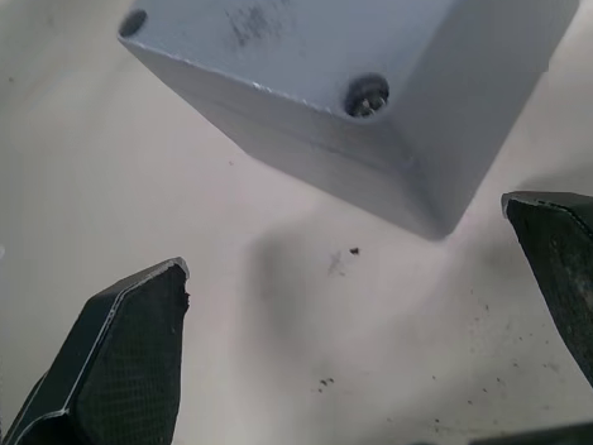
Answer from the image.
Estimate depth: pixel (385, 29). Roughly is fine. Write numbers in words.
three inches
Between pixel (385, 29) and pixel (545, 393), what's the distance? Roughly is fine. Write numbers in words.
three inches
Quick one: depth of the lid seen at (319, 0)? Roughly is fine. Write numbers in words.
three inches
